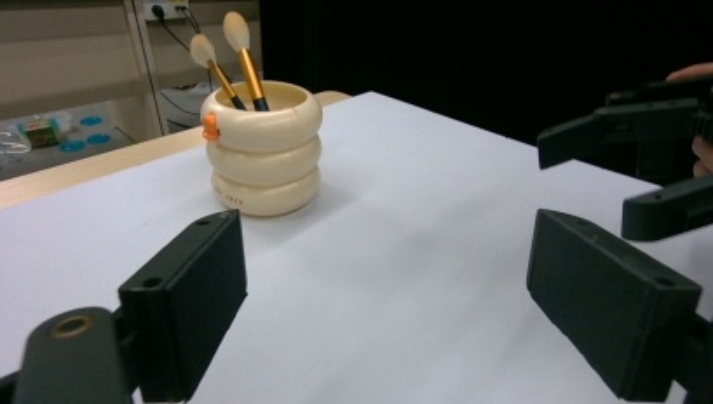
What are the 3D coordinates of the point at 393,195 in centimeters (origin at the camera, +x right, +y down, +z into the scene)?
(3.8, -0.6, 38.8)

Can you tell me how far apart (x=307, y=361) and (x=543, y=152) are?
19.4 centimetres

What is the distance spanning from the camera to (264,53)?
1418mm

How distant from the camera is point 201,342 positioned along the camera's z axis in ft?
0.249

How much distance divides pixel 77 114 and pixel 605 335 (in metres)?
2.531

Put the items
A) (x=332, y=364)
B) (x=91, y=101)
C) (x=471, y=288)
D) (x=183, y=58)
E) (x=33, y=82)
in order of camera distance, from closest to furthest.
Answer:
(x=332, y=364) < (x=471, y=288) < (x=33, y=82) < (x=91, y=101) < (x=183, y=58)

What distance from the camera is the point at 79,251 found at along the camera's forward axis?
0.957ft

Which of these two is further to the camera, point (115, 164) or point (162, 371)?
point (115, 164)

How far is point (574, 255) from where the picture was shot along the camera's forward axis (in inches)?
3.25

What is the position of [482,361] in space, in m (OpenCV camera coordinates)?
(0.079, 0.101, 0.237)

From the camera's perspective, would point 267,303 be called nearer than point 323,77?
Yes

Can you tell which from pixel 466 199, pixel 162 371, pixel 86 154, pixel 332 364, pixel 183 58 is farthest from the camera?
pixel 86 154

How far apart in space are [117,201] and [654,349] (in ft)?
1.297

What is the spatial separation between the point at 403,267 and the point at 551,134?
0.144 meters

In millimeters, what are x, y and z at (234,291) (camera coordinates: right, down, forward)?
(-29, 22, 91)

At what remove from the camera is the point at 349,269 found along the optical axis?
297mm

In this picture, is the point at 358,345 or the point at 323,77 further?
the point at 323,77

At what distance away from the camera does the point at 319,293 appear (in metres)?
0.274

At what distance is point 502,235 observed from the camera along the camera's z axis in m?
0.344

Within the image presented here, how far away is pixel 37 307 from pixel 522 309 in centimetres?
33.3

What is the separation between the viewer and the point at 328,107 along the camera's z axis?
58.8cm

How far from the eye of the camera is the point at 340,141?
0.484m

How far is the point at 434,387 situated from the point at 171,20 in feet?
5.426
